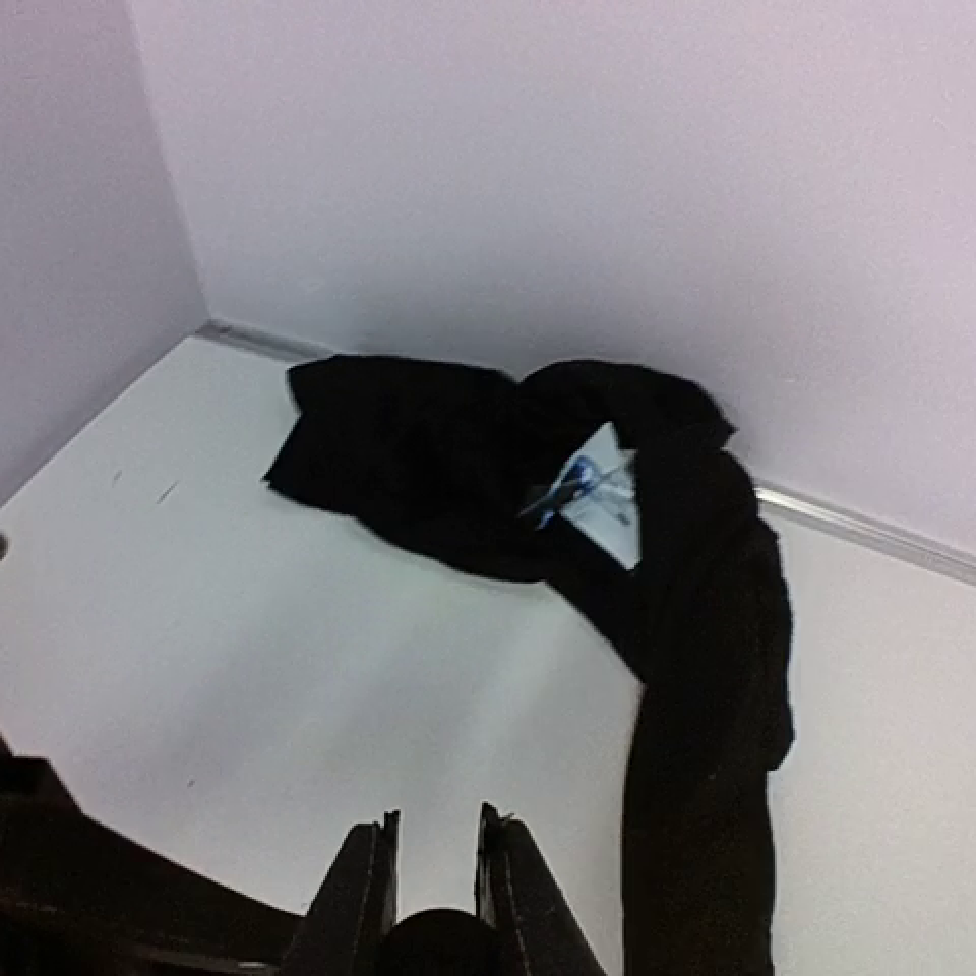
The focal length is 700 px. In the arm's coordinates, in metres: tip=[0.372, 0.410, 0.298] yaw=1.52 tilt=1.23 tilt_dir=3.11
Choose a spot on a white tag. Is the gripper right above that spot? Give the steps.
White tag: pixel (590, 489)
Going straight down, the gripper lands: below the image
Error right in the image ≈ 0.085 m
Error up in the image ≈ 0.298 m
Image right, in the arm's axes = (cos(yaw), sin(yaw)) = (cos(1.52), sin(1.52)) = (0.051, 0.999)
Image up, in the arm's axes = (-sin(yaw), cos(yaw)) = (-0.999, 0.051)
Move = error right · image right + error up · image up = 0.085 · (0.051, 0.999) + 0.298 · (-0.999, 0.051) = (-0.293, 0.100) m
New position = tip + move = (0.372, 0.410) + (-0.293, 0.100) = (0.079, 0.510) m
Length of the move = √((-0.293)² + 0.100²) = 0.310 m
Lined up (within 0.02 m)? 0.310 ≥ 0.02, so no
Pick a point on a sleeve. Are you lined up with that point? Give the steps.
Sleeve: pixel (700, 672)
Going straight down, the gripper lands: below the image
Error right in the image ≈ 0.127 m
Error up in the image ≈ 0.151 m
Image right, in the arm's axes = (cos(yaw), sin(yaw)) = (cos(1.52), sin(1.52)) = (0.051, 0.999)
Image up, in the arm's axes = (-sin(yaw), cos(yaw)) = (-0.999, 0.051)
Move = error right · image right + error up · image up = 0.127 · (0.051, 0.999) + 0.151 · (-0.999, 0.051) = (-0.144, 0.135) m
New position = tip + move = (0.372, 0.410) + (-0.144, 0.135) = (0.228, 0.545) m
Length of the move = √((-0.144)² + 0.135²) = 0.197 m
Lined up (within 0.02 m)? 0.197 ≥ 0.02, so no
